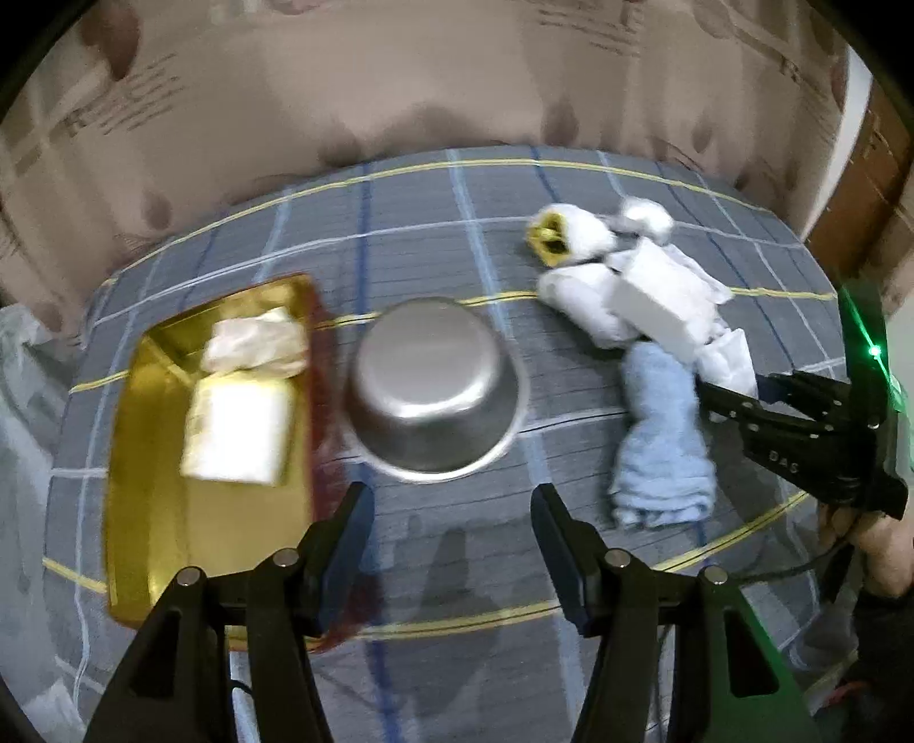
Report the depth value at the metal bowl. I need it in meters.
0.184 m.
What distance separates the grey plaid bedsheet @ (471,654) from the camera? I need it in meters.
0.150 m.
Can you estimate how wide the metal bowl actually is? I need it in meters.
0.108 m.
